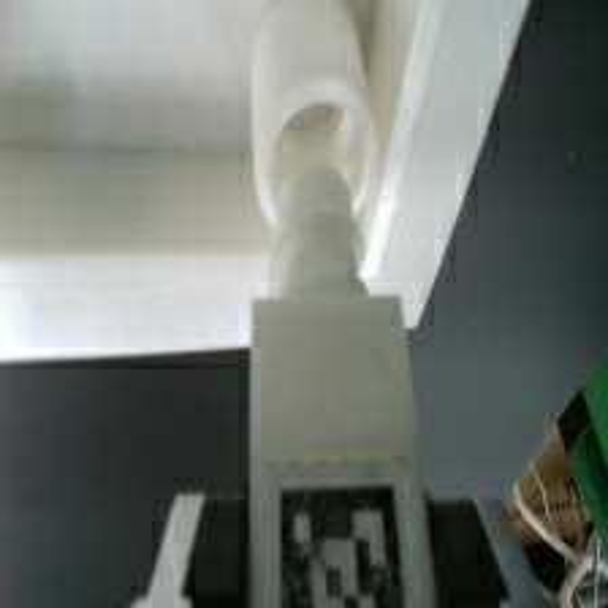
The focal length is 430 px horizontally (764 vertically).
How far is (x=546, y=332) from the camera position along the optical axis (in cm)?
22.6

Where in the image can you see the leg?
[332,394]

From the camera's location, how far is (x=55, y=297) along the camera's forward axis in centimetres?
12.1

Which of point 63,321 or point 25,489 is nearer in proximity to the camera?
point 63,321

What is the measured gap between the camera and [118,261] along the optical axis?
0.12 metres

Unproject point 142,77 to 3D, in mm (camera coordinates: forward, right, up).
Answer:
(124, -48, 36)

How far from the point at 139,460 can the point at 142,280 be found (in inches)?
4.75

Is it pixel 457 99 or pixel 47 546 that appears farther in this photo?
pixel 47 546

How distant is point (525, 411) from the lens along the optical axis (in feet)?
0.87

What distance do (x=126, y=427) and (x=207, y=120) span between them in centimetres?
11.6

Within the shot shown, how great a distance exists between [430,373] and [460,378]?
0.02m

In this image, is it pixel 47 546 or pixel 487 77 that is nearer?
pixel 487 77

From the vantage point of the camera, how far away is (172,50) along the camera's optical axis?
0.399 feet

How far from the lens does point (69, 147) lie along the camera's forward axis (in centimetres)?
13.0

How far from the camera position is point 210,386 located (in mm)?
204

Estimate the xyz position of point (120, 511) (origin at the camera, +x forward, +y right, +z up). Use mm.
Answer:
(247, -108, -69)

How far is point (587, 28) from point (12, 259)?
0.590 feet

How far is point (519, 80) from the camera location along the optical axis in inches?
5.84
